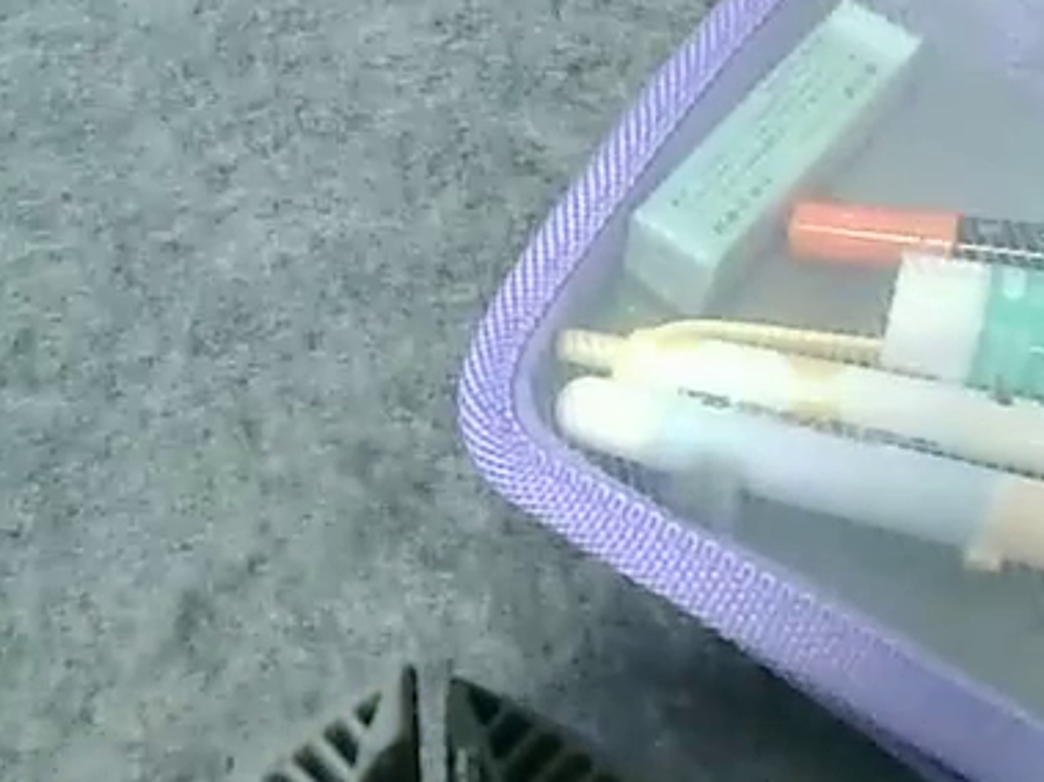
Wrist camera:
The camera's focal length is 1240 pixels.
- What gripper opening do I need for the eraser?
- 1.8 cm
- Camera distance of the eraser?
- 21.6 cm
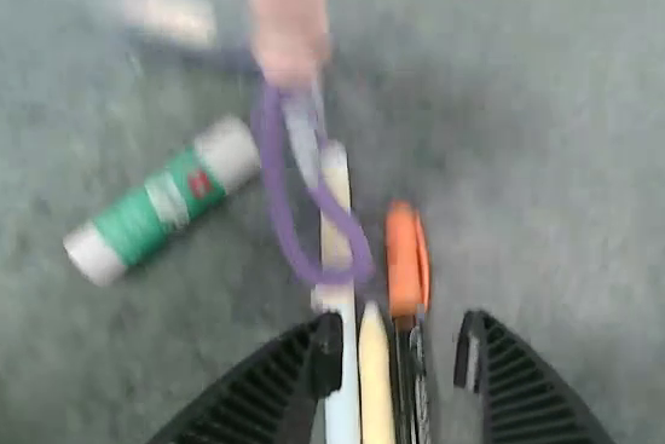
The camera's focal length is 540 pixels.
- What gripper opening do I need for the orange cap?
- 1.7 cm
- Camera distance of the cream pencil?
- 19.3 cm
